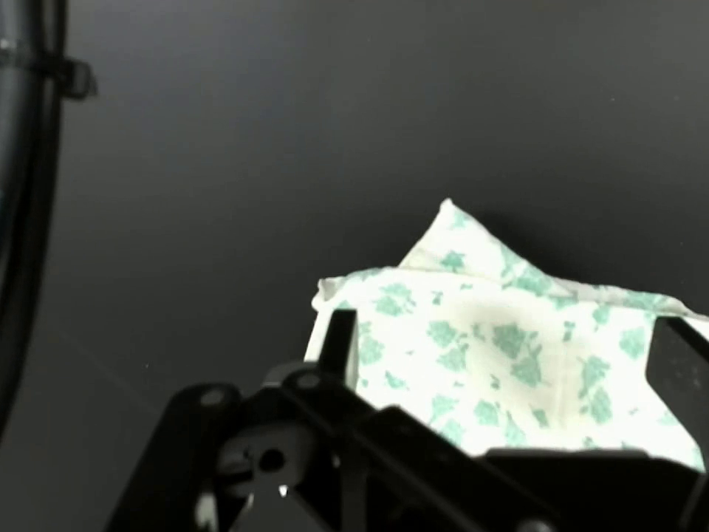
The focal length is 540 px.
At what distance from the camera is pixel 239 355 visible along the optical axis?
0.285 m

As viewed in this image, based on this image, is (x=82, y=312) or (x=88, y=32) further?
(x=82, y=312)

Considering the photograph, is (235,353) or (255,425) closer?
(255,425)

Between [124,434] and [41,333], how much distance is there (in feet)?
0.229

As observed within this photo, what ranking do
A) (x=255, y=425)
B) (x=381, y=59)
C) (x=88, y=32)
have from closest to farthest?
1. (x=255, y=425)
2. (x=381, y=59)
3. (x=88, y=32)

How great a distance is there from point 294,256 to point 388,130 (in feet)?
0.244

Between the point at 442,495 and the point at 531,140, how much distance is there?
18.6cm

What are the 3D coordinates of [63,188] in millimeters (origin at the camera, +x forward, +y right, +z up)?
(276, -139, 38)

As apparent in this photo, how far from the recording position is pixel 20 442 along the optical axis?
33.0 centimetres

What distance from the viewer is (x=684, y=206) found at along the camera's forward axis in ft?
0.729

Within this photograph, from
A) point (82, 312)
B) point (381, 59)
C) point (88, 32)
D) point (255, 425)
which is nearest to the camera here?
point (255, 425)

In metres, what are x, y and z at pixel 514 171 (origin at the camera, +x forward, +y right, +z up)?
(0.233, 0.070, 0.041)

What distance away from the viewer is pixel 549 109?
223mm

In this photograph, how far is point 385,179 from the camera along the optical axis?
0.803 feet

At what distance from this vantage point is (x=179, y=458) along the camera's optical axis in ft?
0.306

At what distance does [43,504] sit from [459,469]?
13.60 inches

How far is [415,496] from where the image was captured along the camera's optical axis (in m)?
0.079

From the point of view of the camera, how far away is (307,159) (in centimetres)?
24.9

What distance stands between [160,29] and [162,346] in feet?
0.503

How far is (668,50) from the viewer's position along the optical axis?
208 mm

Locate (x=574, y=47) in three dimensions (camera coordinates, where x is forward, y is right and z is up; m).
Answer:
(0.215, 0.090, 0.089)

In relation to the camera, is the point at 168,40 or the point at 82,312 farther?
the point at 82,312

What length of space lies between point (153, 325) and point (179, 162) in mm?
86
